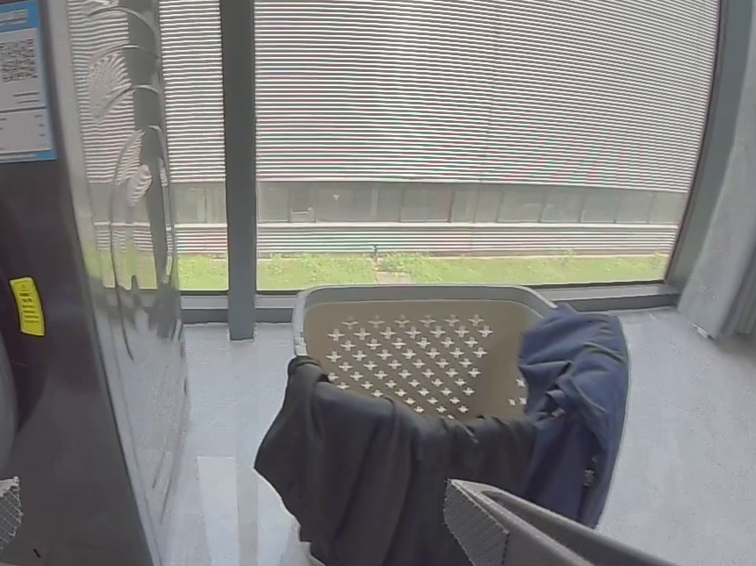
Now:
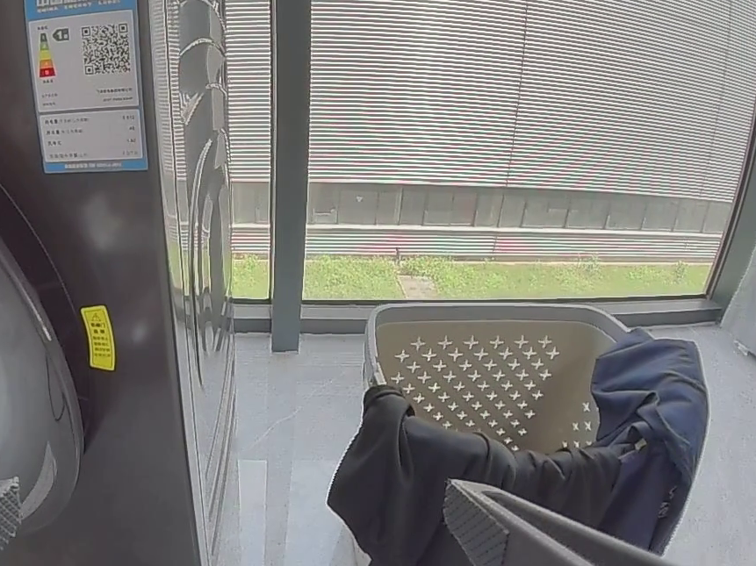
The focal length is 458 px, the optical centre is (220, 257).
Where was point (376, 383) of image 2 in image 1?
[297, 355]
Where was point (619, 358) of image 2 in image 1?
[543, 333]
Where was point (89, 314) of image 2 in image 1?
[18, 285]
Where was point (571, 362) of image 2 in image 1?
[503, 340]
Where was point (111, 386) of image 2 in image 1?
[41, 353]
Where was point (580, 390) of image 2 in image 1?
[512, 365]
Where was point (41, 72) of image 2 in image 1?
out of view
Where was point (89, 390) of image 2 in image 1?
[21, 356]
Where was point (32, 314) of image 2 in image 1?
out of view
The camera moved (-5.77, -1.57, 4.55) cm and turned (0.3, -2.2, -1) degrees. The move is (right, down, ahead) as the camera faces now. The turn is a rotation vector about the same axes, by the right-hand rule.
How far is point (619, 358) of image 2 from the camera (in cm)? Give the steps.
In image 1: (543, 333)
Lens distortion: too large to triangulate
Depth ~ 45.4 cm
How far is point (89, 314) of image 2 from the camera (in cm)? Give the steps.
In image 1: (18, 285)
Lens distortion: too large to triangulate
Depth ~ 31.1 cm
